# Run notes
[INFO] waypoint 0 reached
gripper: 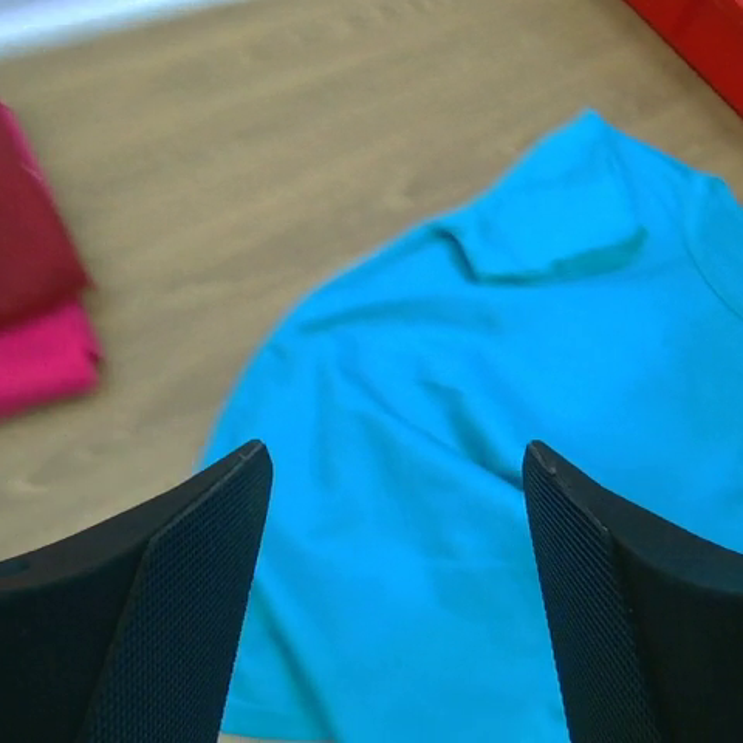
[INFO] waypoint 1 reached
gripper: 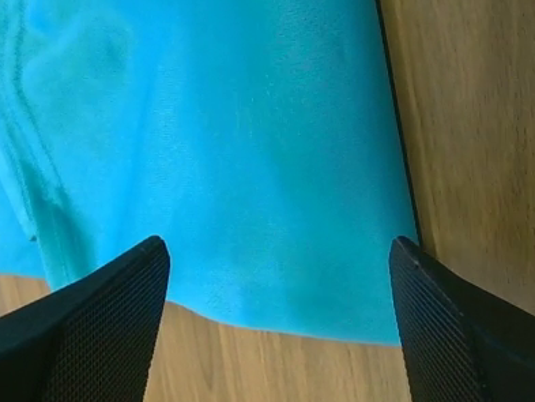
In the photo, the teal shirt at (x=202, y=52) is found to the left of the gripper.
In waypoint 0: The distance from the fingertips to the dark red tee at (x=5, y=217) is 0.31 meters.
